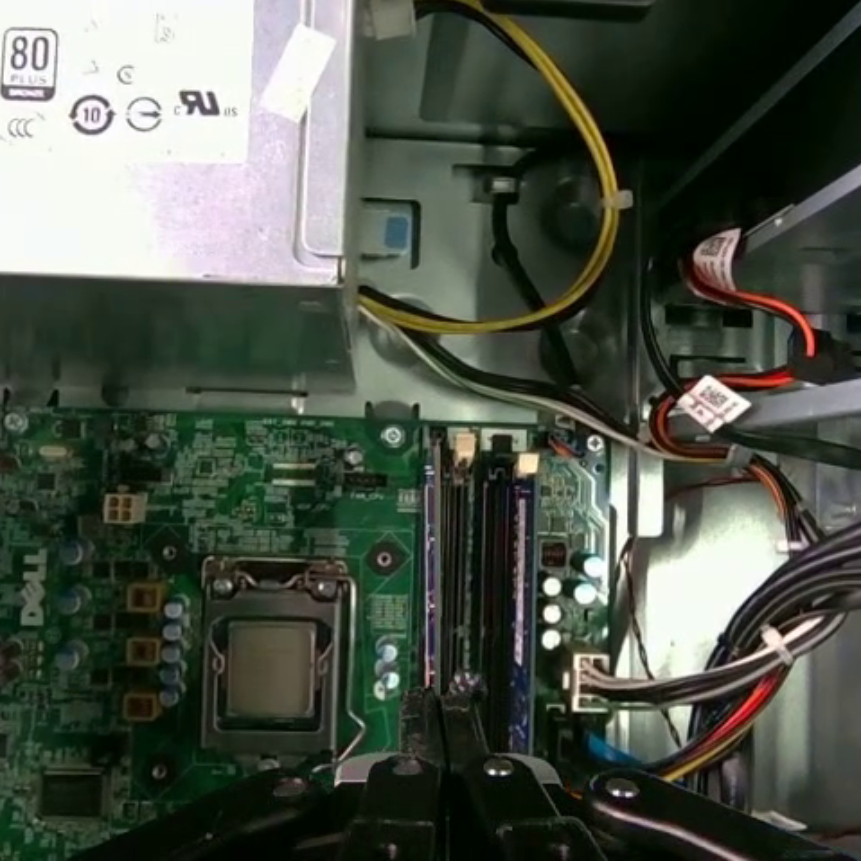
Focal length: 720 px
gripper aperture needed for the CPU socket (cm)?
5.0 centimetres
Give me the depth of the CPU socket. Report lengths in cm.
24.4 centimetres
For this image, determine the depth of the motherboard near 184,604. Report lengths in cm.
24.3 centimetres
